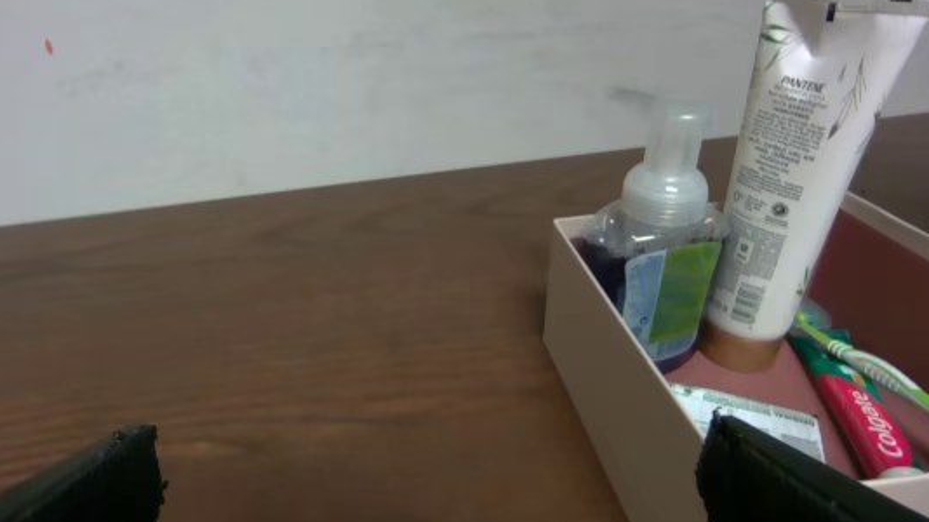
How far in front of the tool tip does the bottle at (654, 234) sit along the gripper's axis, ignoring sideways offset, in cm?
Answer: 19.4
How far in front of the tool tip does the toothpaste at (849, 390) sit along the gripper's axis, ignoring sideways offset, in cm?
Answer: 16.9
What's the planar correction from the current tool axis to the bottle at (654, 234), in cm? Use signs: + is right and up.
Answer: [12.2, -4.8]
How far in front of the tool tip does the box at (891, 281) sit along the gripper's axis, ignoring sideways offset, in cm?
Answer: 20.9
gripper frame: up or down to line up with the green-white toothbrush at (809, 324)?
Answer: down
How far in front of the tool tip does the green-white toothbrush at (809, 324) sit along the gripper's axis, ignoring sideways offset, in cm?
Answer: 22.1
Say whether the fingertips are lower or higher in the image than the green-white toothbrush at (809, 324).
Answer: lower
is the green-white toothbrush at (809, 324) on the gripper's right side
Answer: yes
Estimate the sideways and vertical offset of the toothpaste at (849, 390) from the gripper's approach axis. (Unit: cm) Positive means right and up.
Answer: [23.5, -13.0]
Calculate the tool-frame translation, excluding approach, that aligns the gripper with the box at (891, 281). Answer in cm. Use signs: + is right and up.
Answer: [27.0, -8.4]
